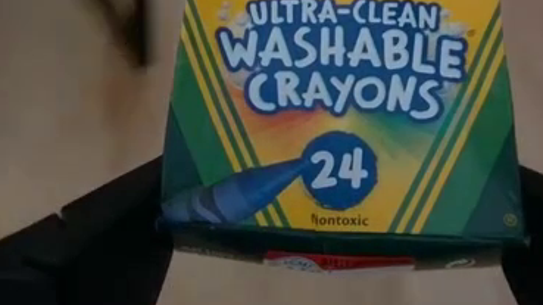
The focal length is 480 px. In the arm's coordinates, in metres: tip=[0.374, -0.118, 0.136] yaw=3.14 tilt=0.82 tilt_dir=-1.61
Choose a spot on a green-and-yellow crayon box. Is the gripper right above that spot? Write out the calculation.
Green-and-yellow crayon box: pixel (334, 37)
Spot straight below the gripper: (338, 183)
Offset right in the picture ≈ -0.003 m
Offset up in the picture ≈ 0.023 m
Picture right, in the arm's axes = (cos(yaw), sin(yaw)) = (cos(3.14), sin(3.14)) = (-1.000, 0.002)
Picture up, in the arm's axes = (-sin(yaw), cos(yaw)) = (-0.002, -1.000)
Move = offset right · picture right + offset up · picture up = -0.003 · (-1.000, 0.002) + 0.023 · (-0.002, -1.000) = (0.003, -0.023) m
Target = tip + move = (0.374, -0.118) + (0.003, -0.023) = (0.377, -0.141) m
Length of the move = √(0.003² + (-0.023)²) = 0.023 m
Lined up (within 0.02 m)? 0.023 ≥ 0.02, so no
